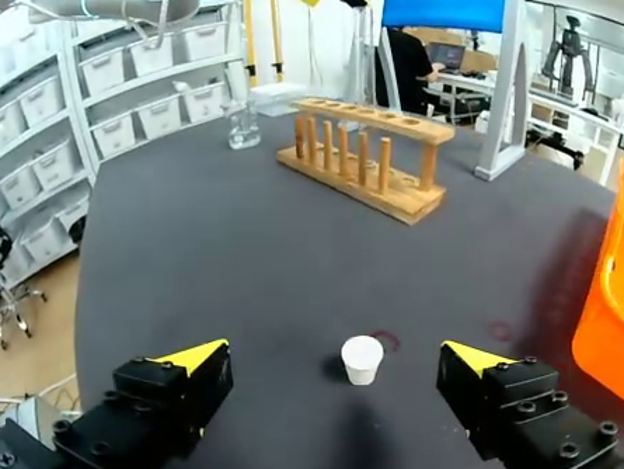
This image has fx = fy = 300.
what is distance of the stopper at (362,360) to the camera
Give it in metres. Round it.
0.14 metres
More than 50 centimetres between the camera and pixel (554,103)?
yes
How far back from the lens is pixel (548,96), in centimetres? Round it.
125 centimetres
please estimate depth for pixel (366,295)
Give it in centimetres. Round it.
21 centimetres
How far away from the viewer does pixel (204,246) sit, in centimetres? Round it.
28 centimetres
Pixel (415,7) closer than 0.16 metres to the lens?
no
